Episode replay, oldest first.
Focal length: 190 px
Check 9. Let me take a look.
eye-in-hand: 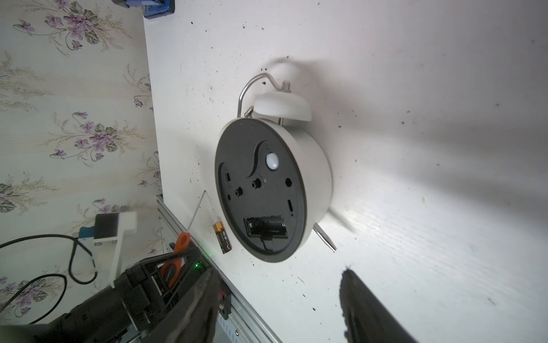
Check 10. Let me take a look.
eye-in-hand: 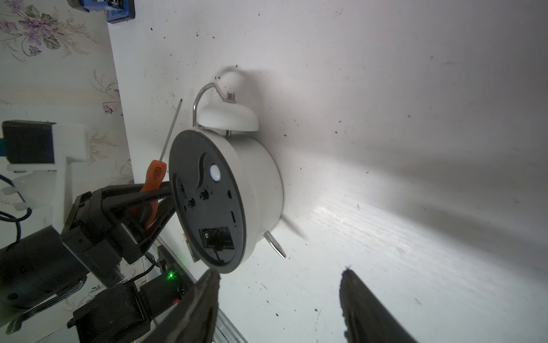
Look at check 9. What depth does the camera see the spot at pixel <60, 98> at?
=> Around 418 mm.
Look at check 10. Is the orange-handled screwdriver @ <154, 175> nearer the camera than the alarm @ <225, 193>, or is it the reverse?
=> That would be the alarm.
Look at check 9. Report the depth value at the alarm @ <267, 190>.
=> That's 156 mm.
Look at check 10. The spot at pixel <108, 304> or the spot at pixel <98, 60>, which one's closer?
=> That would be the spot at pixel <108, 304>.
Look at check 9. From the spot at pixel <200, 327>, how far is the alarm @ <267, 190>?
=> I'd say 93 mm.
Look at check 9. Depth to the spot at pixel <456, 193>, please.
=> Somewhere near 115 mm.
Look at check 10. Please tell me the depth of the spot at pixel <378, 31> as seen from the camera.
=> I'd say 105 mm.
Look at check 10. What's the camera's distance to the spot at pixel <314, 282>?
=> About 169 mm.
